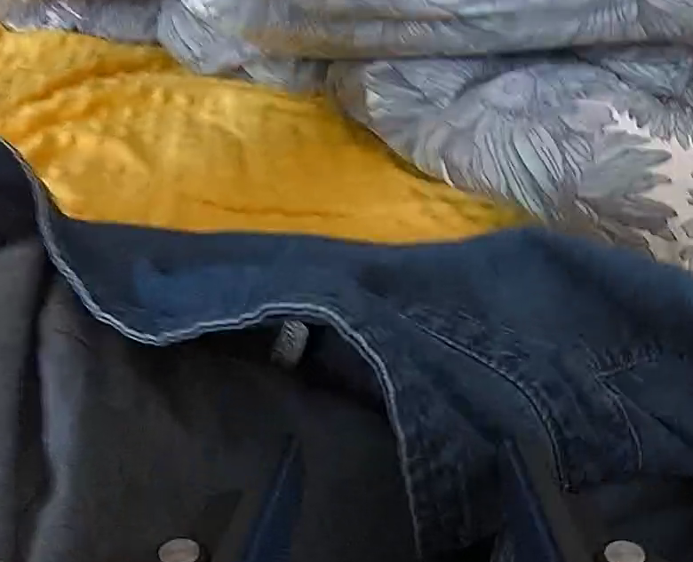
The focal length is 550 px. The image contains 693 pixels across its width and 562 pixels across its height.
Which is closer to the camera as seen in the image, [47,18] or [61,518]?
[61,518]

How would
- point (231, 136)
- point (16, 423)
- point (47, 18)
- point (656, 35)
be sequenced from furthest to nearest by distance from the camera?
point (47, 18), point (231, 136), point (656, 35), point (16, 423)

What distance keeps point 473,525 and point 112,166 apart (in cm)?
29.1

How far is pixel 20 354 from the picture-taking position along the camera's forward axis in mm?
133

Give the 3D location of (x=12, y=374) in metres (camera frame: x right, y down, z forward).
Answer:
(-0.092, 0.024, 0.127)

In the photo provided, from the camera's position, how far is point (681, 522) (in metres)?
0.129

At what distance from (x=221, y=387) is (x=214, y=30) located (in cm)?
31.8

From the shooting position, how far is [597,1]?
0.221 m

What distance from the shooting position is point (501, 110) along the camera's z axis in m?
0.272

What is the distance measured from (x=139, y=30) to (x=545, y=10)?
38.3cm

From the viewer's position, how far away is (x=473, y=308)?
0.148 metres

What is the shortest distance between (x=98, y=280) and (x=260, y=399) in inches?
2.51

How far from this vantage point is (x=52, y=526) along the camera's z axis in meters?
0.100

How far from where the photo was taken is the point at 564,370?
0.133 meters

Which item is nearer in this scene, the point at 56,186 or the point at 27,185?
the point at 27,185

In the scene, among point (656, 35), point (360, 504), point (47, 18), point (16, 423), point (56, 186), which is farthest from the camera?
point (47, 18)

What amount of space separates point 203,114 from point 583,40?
10.31 inches

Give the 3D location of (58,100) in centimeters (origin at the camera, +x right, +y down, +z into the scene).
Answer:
(-20.7, -12.9, 33.5)

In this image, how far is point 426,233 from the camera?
0.939 feet

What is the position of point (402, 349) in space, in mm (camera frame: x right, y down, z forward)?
(12, 15, 121)

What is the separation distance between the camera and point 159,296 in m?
0.152

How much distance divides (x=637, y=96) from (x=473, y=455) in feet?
0.728

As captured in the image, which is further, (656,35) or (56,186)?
(56,186)
